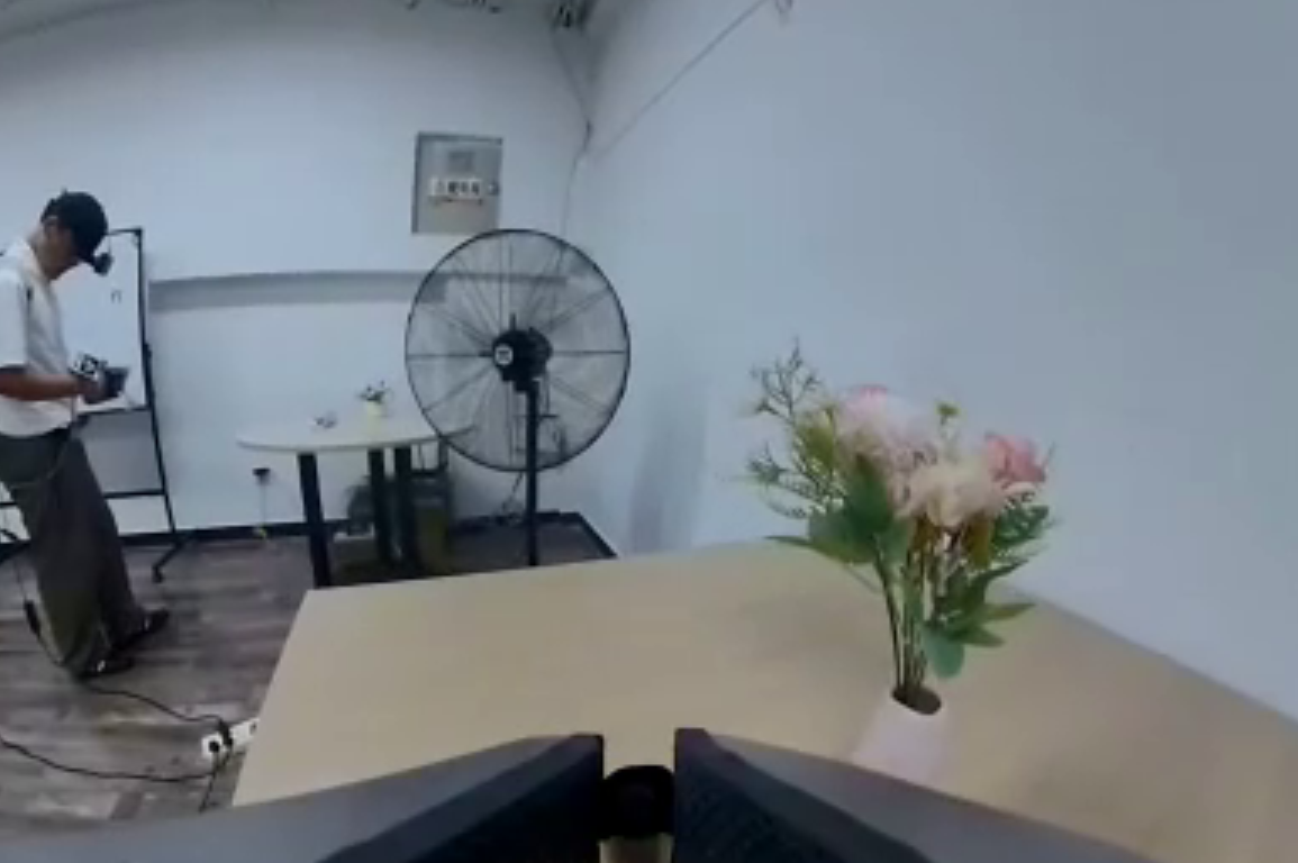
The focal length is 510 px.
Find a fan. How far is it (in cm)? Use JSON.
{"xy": [514, 328], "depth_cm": 159.1}
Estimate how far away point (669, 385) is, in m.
1.82
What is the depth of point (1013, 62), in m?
0.59
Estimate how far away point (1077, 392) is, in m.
0.60
